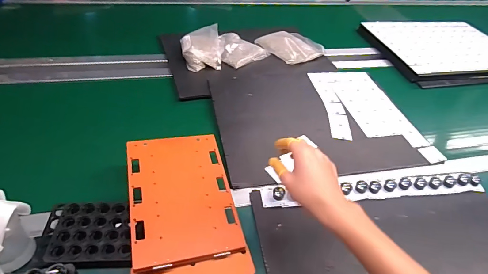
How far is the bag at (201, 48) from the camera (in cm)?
91.2
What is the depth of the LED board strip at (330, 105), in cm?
81.8
